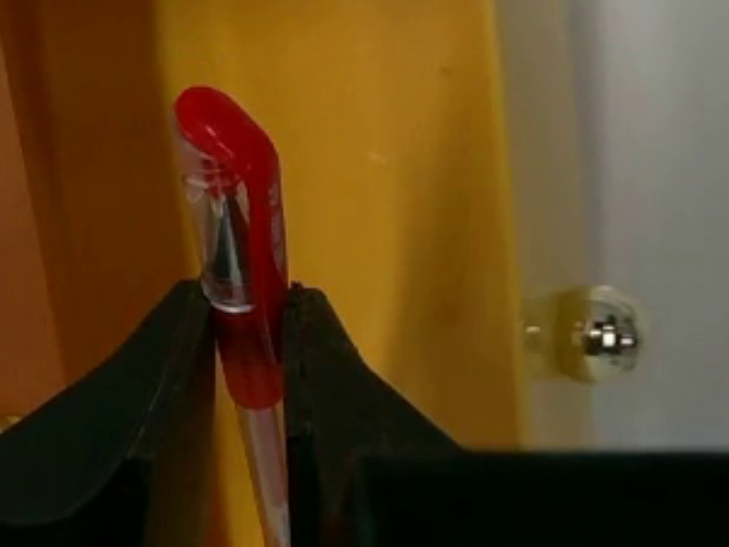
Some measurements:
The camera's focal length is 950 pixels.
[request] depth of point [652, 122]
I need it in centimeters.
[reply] 32.9 cm.
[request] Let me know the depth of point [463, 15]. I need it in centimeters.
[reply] 23.5 cm.
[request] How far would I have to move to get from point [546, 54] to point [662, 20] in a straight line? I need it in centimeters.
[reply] 13.2 cm.
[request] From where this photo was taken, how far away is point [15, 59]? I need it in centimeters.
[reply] 21.2 cm.
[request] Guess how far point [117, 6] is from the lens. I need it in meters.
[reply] 0.259 m.
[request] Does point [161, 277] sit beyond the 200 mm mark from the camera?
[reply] Yes.
